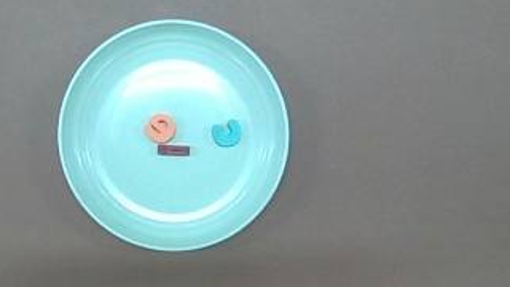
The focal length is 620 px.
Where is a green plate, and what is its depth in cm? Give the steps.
Pixel: (113, 184)
Edges: (173, 19), (173, 251)
Size in the image = 251 − 19 = 232 px
Actual size ≈ 19.8 cm
Distance from the camera = focal length × actual size / size in the image = 620 × 19.8 / 232 = 52.9 cm
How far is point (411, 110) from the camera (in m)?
0.553
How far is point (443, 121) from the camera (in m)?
0.555
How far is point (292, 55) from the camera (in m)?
0.545
